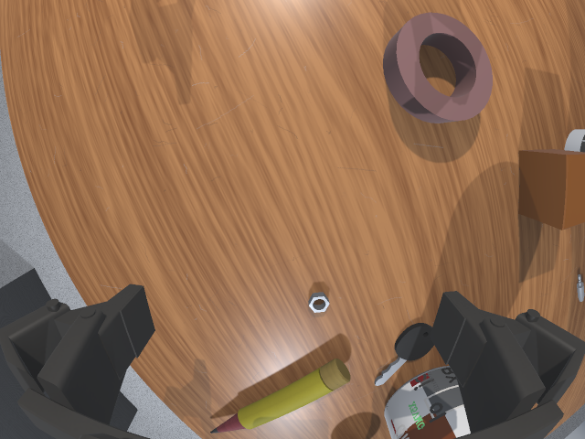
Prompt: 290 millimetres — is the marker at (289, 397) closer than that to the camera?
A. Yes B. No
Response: A

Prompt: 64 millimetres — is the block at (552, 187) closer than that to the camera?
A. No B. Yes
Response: A

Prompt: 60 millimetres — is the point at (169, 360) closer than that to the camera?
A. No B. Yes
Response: A

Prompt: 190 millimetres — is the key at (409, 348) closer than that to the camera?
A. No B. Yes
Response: B

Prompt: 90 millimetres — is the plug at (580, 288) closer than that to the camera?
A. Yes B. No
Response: B

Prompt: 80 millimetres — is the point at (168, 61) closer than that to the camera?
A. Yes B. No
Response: B

